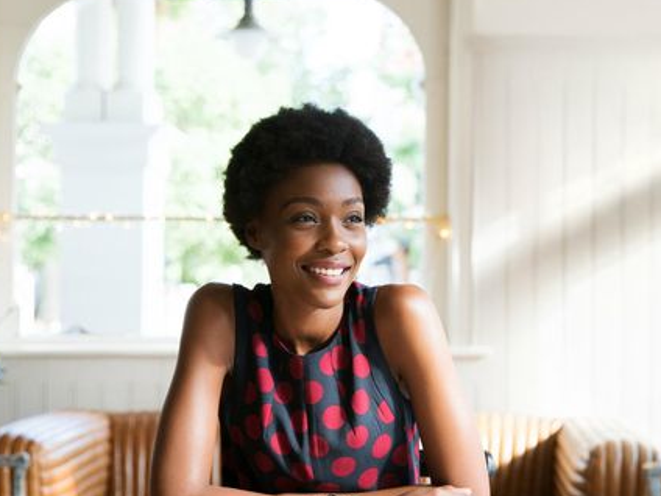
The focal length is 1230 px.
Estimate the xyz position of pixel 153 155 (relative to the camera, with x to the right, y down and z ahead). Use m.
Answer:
(-0.75, -0.39, 5.25)

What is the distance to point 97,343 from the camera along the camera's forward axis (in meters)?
4.62

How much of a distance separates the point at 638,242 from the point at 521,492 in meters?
0.99

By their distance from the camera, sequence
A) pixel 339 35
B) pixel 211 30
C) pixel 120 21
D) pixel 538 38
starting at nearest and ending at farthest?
pixel 538 38 < pixel 120 21 < pixel 339 35 < pixel 211 30

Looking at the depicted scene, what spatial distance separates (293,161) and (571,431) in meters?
2.15

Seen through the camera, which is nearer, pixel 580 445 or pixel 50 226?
pixel 580 445

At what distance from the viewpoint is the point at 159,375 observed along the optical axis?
444cm

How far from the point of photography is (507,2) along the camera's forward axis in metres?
4.35

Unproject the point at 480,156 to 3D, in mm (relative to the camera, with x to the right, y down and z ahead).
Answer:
(538, -326, 4369)

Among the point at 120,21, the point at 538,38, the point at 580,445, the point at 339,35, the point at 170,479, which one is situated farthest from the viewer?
the point at 339,35

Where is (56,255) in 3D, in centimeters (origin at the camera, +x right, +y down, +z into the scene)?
(-207, 5, 938)

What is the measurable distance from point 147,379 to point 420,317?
101 inches

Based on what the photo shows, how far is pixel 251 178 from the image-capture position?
2.03 meters

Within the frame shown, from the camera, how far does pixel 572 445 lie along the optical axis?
367 centimetres

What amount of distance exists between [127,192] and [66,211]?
10.4 inches

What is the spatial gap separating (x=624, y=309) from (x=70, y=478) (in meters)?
1.97

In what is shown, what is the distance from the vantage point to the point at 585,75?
4.34m

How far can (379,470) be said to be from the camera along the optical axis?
6.48ft

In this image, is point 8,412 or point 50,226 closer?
point 8,412

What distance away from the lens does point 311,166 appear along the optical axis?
6.58ft

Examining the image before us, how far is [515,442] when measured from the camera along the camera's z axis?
404 centimetres

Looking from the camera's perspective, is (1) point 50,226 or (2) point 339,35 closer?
(2) point 339,35

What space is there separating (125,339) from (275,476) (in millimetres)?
2771
